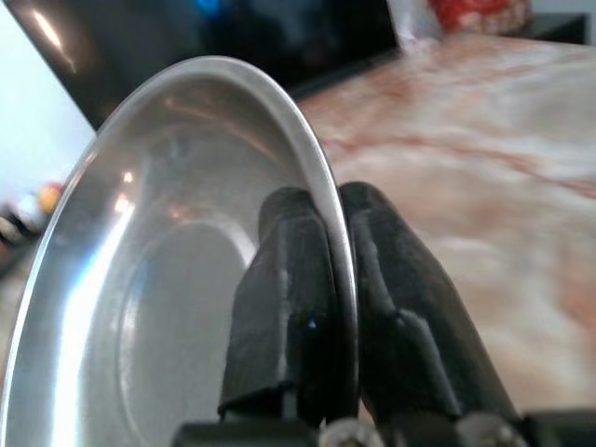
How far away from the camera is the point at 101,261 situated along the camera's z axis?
0.618ft

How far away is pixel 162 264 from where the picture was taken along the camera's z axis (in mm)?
169

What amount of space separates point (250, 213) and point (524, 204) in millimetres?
228

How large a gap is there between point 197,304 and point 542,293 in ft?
0.607

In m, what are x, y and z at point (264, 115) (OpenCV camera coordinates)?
(-0.010, -0.030, 0.107)

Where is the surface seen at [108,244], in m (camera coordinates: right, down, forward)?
(-0.096, 0.012, 0.189)

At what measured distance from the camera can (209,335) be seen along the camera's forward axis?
133mm

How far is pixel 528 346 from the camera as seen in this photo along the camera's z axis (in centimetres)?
18.6

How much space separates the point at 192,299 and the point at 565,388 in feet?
0.543

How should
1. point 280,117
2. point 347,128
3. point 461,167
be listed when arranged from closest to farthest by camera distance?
1. point 280,117
2. point 461,167
3. point 347,128

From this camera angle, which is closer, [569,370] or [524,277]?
[569,370]

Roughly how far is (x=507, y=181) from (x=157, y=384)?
291 mm

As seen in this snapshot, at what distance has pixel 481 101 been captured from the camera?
1.506ft

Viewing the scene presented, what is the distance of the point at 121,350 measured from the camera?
0.560 feet

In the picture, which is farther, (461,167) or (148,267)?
(461,167)

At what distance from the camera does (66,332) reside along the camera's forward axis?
18.0cm

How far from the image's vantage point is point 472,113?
0.442 metres

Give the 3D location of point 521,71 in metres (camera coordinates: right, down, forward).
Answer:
(0.291, -0.196, 0.489)

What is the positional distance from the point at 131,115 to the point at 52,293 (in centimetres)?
9.6

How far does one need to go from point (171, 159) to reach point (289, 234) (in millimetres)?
117

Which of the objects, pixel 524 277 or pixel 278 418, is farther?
pixel 524 277

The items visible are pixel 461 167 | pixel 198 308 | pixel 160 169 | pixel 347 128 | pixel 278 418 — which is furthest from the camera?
pixel 347 128

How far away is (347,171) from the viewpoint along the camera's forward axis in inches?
17.66
